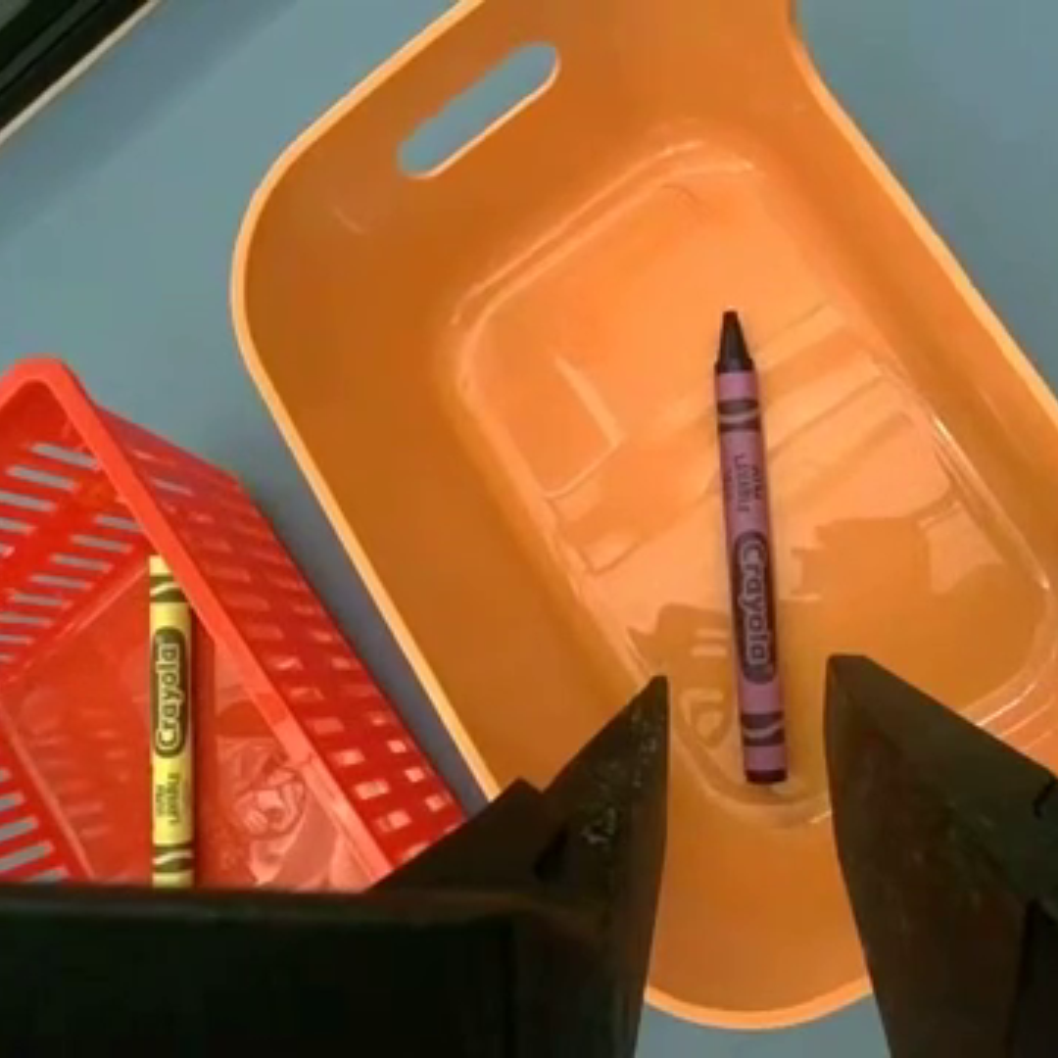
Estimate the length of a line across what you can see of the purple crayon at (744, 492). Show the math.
Real size ~ 9.4 cm
Opposite edges: (730, 312), (767, 784)
Size in pixels = sqrt((767 - 730)**2 + (784 - 312)**2) = 473 px
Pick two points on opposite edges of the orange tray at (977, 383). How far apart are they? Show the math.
Real size ~ 10.5 cm
Opposite edges: (440, 710), (973, 290)
Size in pixels = sqrt((973 - 440)**2 + (710 - 290)**2) = 679 px
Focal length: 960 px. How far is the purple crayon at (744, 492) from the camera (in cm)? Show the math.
Distance from the camera = focal length * real size / size in pixels = 960 * 9.4 / 473 = 19.1 cm
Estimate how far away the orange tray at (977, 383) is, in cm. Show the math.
Distance from the camera = focal length * real size / size in pixels = 960 * 10.5 / 679 = 14.8 cm
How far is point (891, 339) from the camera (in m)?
0.186
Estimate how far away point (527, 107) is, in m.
0.172
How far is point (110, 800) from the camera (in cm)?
23.0
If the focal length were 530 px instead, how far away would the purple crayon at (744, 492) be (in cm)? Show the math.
Distance from the camera = focal length * real size / size in pixels = 530 * 9.4 / 473 = 10.5 cm
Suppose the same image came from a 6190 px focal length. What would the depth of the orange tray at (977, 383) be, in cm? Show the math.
Distance from the camera = focal length * real size / size in pixels = 6190 * 10.5 / 679 = 95.7 cm
